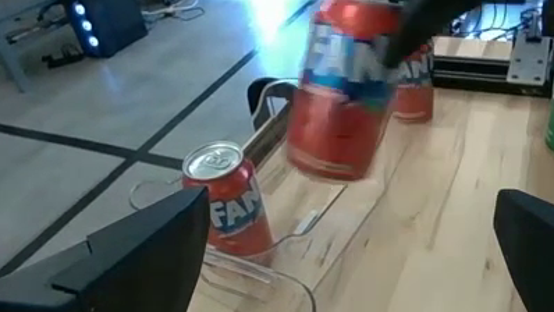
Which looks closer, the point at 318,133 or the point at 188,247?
the point at 188,247

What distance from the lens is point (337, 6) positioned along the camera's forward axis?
270 millimetres

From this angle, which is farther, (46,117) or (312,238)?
(46,117)

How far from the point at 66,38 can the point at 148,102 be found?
4.763 ft

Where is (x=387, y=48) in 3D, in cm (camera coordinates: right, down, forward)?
(6.7, -6.5, 26.3)

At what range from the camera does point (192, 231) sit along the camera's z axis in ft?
0.319

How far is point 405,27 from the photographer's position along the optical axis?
0.255 meters

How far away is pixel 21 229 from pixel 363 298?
6.405 ft

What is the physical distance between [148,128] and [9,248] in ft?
2.807

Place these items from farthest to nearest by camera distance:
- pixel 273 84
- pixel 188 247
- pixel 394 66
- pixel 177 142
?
pixel 177 142
pixel 273 84
pixel 394 66
pixel 188 247

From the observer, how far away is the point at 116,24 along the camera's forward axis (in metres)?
3.390

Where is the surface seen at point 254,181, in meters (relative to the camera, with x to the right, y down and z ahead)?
(-0.020, 0.024, 0.427)

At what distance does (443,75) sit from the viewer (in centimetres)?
68.1

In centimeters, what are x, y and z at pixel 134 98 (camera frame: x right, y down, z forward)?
(-85.6, -35.4, 279.1)

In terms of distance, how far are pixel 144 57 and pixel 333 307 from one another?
3.161 m

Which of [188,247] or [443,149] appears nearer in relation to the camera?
[188,247]

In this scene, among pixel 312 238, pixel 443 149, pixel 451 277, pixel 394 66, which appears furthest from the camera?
pixel 443 149

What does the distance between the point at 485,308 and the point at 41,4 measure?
3.410 metres

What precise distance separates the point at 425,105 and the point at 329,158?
37.1 centimetres

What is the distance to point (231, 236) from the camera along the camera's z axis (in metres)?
0.437

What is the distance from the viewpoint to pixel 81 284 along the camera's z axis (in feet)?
0.211

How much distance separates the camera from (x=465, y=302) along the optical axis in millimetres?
389

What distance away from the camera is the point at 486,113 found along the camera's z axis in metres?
0.607
